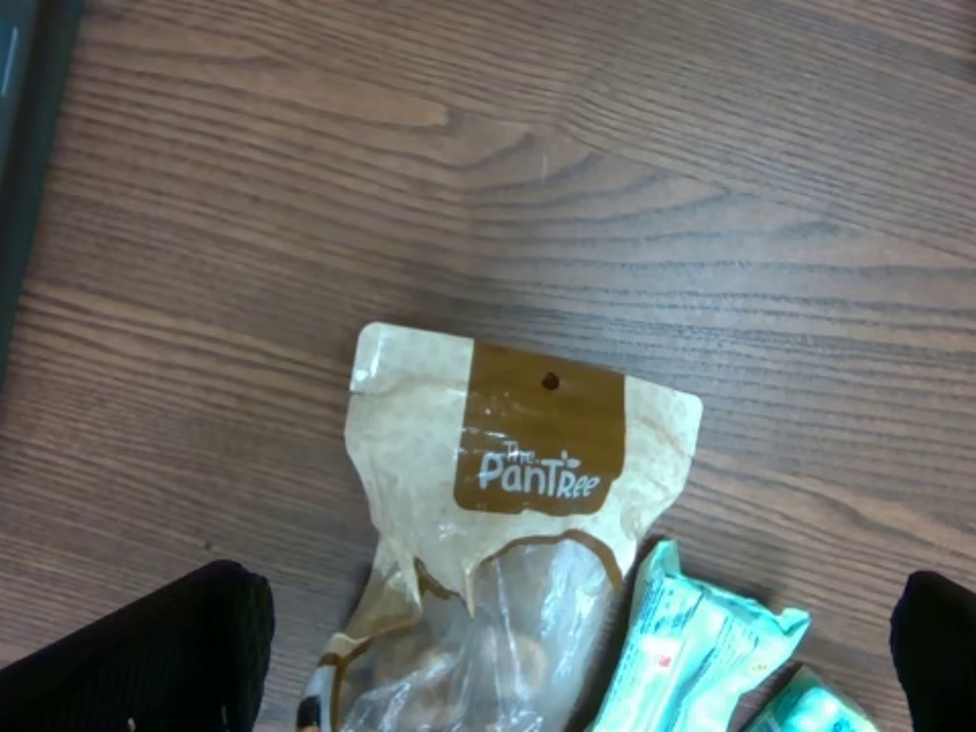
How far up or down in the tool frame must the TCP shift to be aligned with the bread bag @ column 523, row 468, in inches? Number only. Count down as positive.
2.8

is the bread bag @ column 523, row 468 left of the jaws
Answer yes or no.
Yes

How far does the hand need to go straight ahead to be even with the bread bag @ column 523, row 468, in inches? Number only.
5.4

